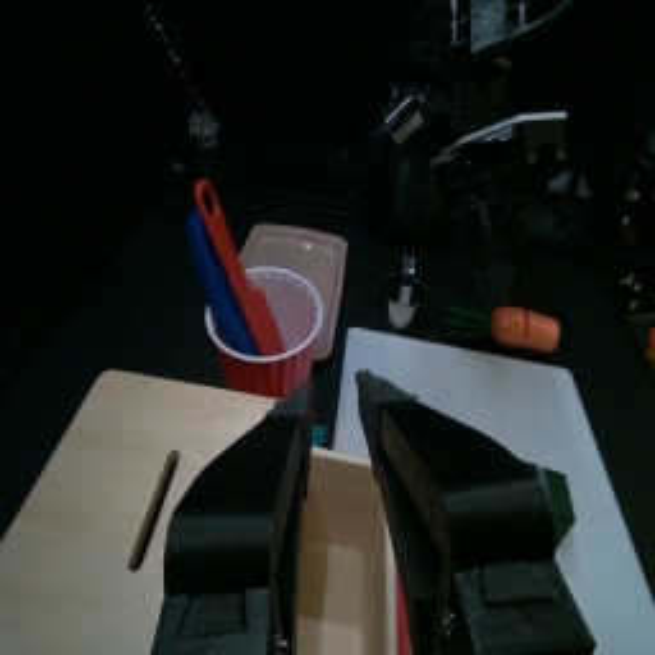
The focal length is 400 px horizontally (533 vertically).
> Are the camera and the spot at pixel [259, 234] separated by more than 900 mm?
no
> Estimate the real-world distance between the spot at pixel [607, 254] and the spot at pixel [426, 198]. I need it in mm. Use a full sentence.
In the real scene, the spot at pixel [607, 254] and the spot at pixel [426, 198] are separated by 276 mm, point to point.
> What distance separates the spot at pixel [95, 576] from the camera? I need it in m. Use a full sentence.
The estimated depth of the spot at pixel [95, 576] from the camera is 0.189 m.
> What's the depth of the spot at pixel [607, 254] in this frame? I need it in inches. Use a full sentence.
The camera is separated from the spot at pixel [607, 254] by 22.8 in.
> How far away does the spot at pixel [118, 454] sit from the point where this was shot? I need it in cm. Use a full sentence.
The spot at pixel [118, 454] is at a depth of 22.6 cm.
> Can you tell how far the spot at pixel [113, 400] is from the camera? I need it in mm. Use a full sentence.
The range from the camera to the spot at pixel [113, 400] is 248 mm.
